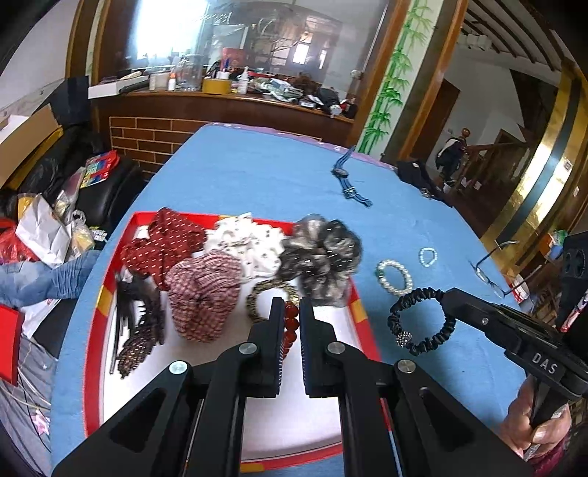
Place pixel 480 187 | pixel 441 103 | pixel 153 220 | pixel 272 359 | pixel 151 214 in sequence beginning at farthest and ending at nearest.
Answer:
pixel 441 103, pixel 480 187, pixel 151 214, pixel 153 220, pixel 272 359

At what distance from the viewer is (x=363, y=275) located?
12.33 inches

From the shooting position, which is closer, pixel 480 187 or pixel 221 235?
pixel 221 235

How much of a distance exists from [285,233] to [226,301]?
0.461ft

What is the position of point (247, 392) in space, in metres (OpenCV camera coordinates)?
(-0.016, 0.053, 0.068)

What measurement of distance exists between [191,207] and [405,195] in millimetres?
559

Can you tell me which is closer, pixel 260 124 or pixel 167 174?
pixel 167 174

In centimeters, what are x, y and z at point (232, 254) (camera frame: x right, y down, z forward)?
(-6.4, 1.0, 23.2)

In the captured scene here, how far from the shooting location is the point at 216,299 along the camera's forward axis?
0.174m

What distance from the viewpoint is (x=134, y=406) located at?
43 millimetres

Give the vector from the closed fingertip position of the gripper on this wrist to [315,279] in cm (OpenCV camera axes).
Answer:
(2.4, 0.0, 10.1)

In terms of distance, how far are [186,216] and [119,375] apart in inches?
7.68

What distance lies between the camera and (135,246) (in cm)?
19.6

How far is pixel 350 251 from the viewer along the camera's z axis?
9.08 inches

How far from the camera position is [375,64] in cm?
60.8

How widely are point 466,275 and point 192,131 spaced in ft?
3.254

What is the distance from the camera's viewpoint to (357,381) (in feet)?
0.199

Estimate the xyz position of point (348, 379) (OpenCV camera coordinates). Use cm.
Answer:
(1.8, 4.3, 6.2)

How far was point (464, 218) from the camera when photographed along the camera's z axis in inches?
88.79

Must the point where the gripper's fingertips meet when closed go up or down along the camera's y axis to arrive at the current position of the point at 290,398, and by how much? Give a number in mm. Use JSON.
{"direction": "down", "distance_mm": 102}

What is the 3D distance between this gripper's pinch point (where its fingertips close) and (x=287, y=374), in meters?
0.100

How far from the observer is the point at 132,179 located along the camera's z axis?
2.506ft

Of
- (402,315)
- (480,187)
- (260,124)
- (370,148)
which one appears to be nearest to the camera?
(402,315)

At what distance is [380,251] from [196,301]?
0.983 ft

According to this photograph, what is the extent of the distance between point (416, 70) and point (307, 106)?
59.6 cm

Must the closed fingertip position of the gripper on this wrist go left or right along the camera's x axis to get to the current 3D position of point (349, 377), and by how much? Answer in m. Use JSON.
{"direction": "right", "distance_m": 0.019}

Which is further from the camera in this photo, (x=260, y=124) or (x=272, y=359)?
(x=260, y=124)
